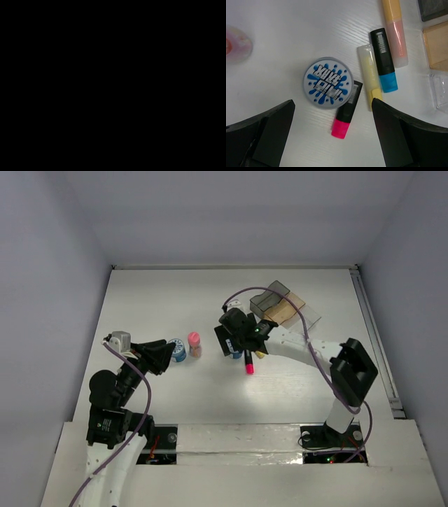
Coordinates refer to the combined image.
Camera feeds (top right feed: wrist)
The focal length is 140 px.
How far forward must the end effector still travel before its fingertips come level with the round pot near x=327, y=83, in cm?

2.6

